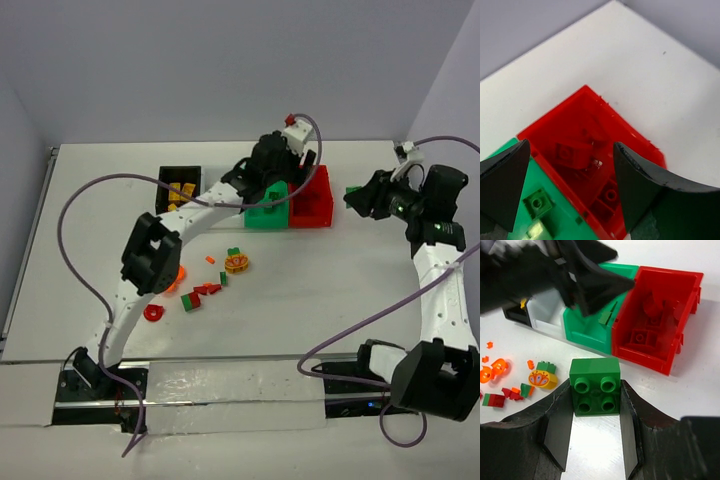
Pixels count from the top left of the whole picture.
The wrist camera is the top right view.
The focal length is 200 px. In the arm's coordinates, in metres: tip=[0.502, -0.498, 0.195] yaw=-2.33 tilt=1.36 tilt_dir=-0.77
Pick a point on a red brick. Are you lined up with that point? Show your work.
Red brick: at (571, 152)
Where the gripper would land if it went straight down: (572, 181)
Error right in the image ≈ -0.002 m
Error up in the image ≈ 0.034 m
Image right, in the arm's axes = (cos(yaw), sin(yaw)) = (cos(-2.33), sin(-2.33)) = (-0.688, -0.725)
Image up, in the arm's axes = (-sin(yaw), cos(yaw)) = (0.725, -0.688)
Move = error right * image right + error up * image up = -0.002 * (-0.688, -0.725) + 0.034 * (0.725, -0.688) = (0.026, -0.022) m
Target = tip + move = (0.502, -0.498) + (0.026, -0.022) = (0.528, -0.520) m
Distance to move = sqrt(0.026^2 + (-0.022)^2) = 0.034 m
Lined up (within 0.02 m)? 0.034 >= 0.02, so no
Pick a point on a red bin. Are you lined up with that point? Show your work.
Red bin: at (639, 145)
Where the gripper would land if it went straight down: (572, 181)
Error right in the image ≈ 0.084 m
Error up in the image ≈ 0.036 m
Image right, in the arm's axes = (cos(yaw), sin(yaw)) = (cos(-2.33), sin(-2.33)) = (-0.688, -0.725)
Image up, in the arm's axes = (-sin(yaw), cos(yaw)) = (0.725, -0.688)
Move = error right * image right + error up * image up = 0.084 * (-0.688, -0.725) + 0.036 * (0.725, -0.688) = (-0.032, -0.086) m
Target = tip + move = (0.502, -0.498) + (-0.032, -0.086) = (0.470, -0.584) m
Distance to move = sqrt((-0.032)^2 + (-0.086)^2) = 0.092 m
Lined up (within 0.02 m)? 0.092 >= 0.02, so no
